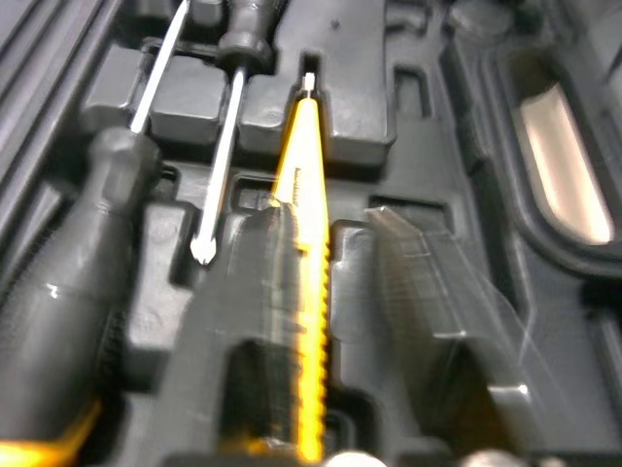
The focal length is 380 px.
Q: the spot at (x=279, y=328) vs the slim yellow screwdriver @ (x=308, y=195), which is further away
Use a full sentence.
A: When the spot at (x=279, y=328) and the slim yellow screwdriver @ (x=308, y=195) are compared by camera distance, the farther is the slim yellow screwdriver @ (x=308, y=195).
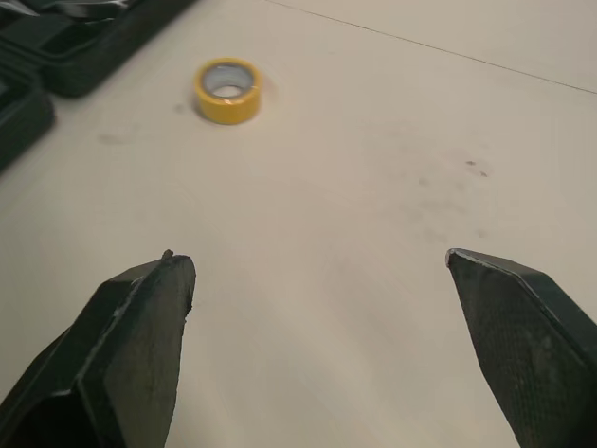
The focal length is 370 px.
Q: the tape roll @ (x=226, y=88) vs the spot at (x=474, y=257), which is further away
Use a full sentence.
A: When the tape roll @ (x=226, y=88) and the spot at (x=474, y=257) are compared by camera distance, the farther is the tape roll @ (x=226, y=88).
